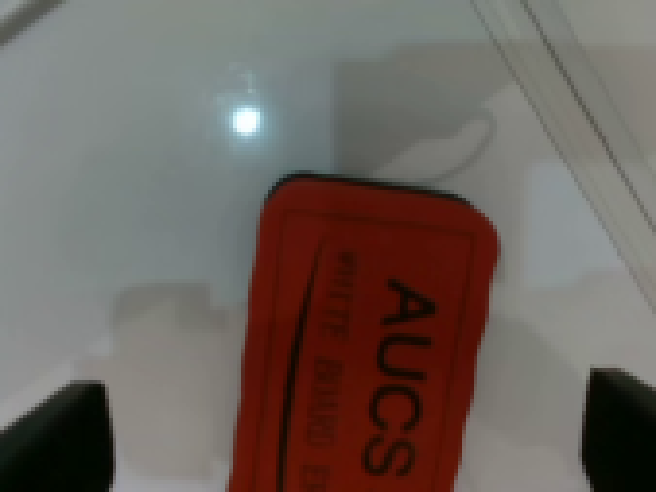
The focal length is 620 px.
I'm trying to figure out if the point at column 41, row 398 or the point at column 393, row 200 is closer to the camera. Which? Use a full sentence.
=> Weighing the point at column 41, row 398 against the point at column 393, row 200 for camera distance, the nearer is the point at column 393, row 200.
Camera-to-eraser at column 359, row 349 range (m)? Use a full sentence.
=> Looking through the camera, the eraser at column 359, row 349 is about 0.158 metres away.
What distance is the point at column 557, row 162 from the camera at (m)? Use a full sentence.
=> The point at column 557, row 162 lies at roughly 0.168 metres from the camera.
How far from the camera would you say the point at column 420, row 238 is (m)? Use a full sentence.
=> The point at column 420, row 238 appears at a camera distance of 0.155 metres.
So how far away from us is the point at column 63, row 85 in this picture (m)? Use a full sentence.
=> The z-distance from the camera to the point at column 63, row 85 is 0.162 metres.
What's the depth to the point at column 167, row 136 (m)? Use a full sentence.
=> The estimated depth of the point at column 167, row 136 from the camera is 0.164 metres.
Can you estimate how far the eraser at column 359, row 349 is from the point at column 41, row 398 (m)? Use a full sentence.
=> Between the point at column 41, row 398 and the eraser at column 359, row 349, the distance is 0.093 metres.
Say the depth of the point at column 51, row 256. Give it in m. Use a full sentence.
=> The z-distance from the camera to the point at column 51, row 256 is 0.170 metres.
